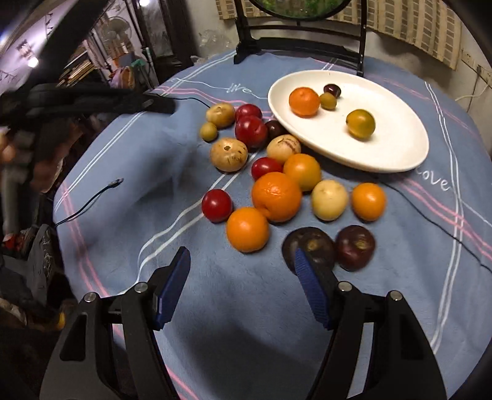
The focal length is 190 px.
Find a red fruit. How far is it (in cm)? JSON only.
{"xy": [216, 203], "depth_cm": 17.6}
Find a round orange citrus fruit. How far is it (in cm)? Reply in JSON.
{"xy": [275, 193], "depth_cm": 15.6}
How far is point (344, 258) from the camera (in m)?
0.136
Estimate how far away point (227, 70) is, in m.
0.408
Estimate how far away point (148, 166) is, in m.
0.256
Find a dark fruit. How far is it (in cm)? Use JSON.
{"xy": [354, 243], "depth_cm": 13.7}
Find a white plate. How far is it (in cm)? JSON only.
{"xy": [397, 146], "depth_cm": 19.1}
